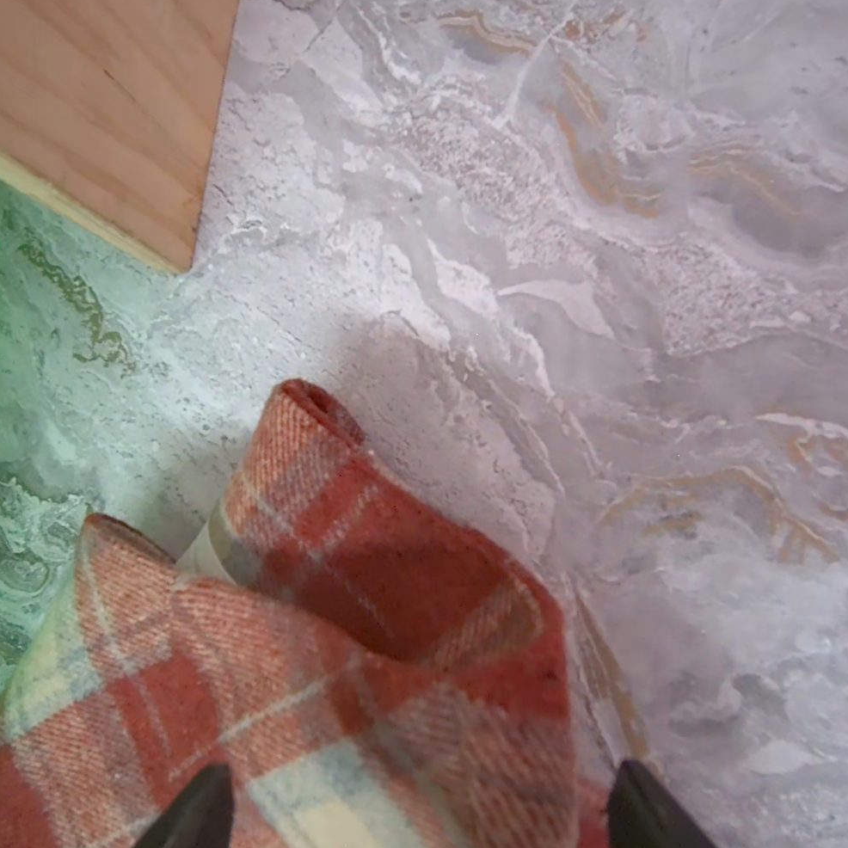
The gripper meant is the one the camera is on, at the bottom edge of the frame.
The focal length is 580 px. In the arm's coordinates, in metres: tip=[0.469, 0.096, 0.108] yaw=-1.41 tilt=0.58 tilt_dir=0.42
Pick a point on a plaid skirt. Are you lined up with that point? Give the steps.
Plaid skirt: pixel (300, 719)
Going straight down, the gripper lands at: (462, 666)
Error right in the picture ≈ -0.036 m
Error up in the picture ≈ -0.003 m
Picture right, in the arm's axes = (cos(yaw), sin(yaw)) = (cos(-1.41), sin(-1.41)) = (0.160, -0.987)
Picture up, in the arm's axes = (-sin(yaw), cos(yaw)) = (0.987, 0.160)
Move = error right * picture right + error up * picture up = -0.036 * (0.160, -0.987) + (-0.003) * (0.987, 0.160) = (-0.009, 0.035) m
Goal = tip + move = (0.469, 0.096) + (-0.009, 0.035) = (0.460, 0.131) m
Length of the move = sqrt((-0.009)^2 + 0.035^2) = 0.036 m
Lined up (within 0.02 m)? 0.036 >= 0.02, so no
